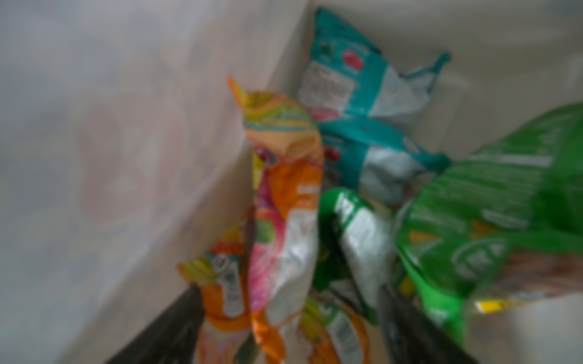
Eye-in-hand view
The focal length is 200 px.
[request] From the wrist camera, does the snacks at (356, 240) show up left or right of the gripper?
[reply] right
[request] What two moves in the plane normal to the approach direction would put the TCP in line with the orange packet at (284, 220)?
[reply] left 0.2 cm; up 2.6 cm
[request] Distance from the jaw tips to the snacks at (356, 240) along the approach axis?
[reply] 4.2 cm
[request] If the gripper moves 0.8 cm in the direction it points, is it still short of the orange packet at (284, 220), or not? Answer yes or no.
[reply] yes
